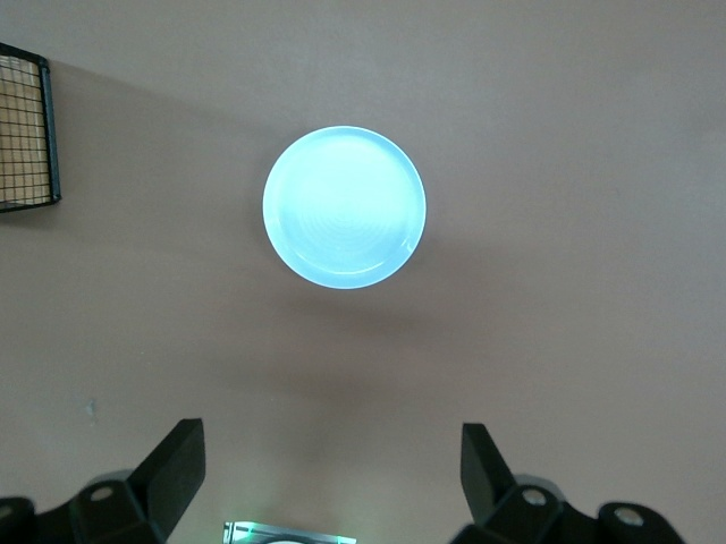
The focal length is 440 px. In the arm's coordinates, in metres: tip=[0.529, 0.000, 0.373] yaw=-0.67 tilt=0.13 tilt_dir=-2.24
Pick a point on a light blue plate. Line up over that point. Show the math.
Light blue plate: at (344, 201)
Where the gripper would land: (353, 247)
Error right in the image ≈ -0.010 m
Error up in the image ≈ 0.055 m
Image right, in the arm's axes = (cos(yaw), sin(yaw)) = (cos(-0.67), sin(-0.67)) = (0.784, -0.621)
Image up, in the arm's axes = (-sin(yaw), cos(yaw)) = (0.621, 0.784)
Move = error right × image right + error up × image up = -0.010 × (0.784, -0.621) + 0.055 × (0.621, 0.784) = (0.026, 0.049) m
Goal = tip + move = (0.529, 0.000) + (0.026, 0.049) = (0.555, 0.049) m
Length of the move = √(0.026² + 0.049²) = 0.055 m
Lined up before moving (within 0.02 m)? 0.055 ≥ 0.02, so no
